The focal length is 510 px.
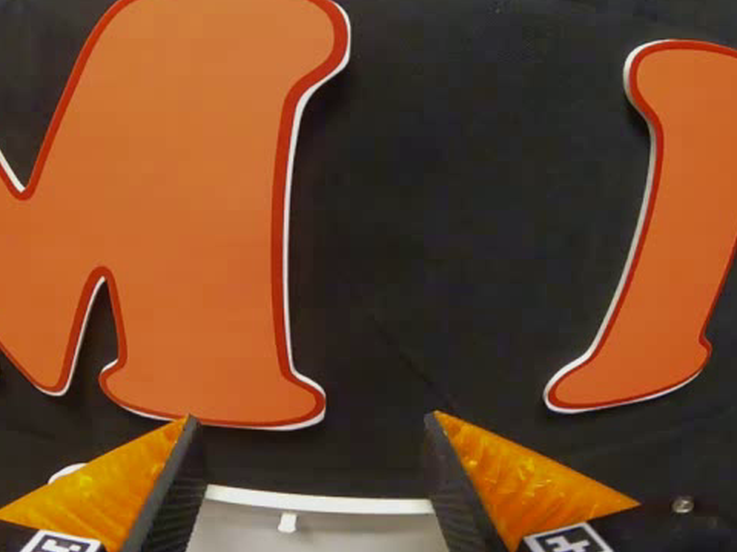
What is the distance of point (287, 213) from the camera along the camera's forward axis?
22.9cm

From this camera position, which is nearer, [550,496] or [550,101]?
[550,496]

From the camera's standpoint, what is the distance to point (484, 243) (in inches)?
9.93

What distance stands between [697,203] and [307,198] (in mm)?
242

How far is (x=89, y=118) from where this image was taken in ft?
0.63

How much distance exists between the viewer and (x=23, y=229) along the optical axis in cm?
21.1

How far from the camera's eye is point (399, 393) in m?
0.29

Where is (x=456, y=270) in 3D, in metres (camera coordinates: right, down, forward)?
(0.047, -0.002, 0.258)

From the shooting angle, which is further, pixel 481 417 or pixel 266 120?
pixel 481 417

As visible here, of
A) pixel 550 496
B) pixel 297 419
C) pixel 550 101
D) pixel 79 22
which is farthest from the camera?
pixel 297 419

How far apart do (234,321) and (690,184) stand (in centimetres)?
28.3

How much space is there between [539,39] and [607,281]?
163 mm

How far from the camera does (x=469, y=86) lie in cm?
21.5

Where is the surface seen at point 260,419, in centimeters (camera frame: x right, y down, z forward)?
(-6.3, 10.1, 28.3)

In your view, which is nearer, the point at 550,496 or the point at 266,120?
the point at 550,496

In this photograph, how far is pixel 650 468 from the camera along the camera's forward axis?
0.39 m

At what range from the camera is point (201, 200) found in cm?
21.7

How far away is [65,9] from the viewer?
17.0 centimetres

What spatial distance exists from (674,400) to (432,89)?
348mm

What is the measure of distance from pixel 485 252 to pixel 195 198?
151 millimetres

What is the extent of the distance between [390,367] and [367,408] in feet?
0.12

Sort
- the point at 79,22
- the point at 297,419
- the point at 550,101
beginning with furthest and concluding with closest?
the point at 297,419, the point at 550,101, the point at 79,22

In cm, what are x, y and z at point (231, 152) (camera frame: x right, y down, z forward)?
(-6.2, -6.3, 20.9)
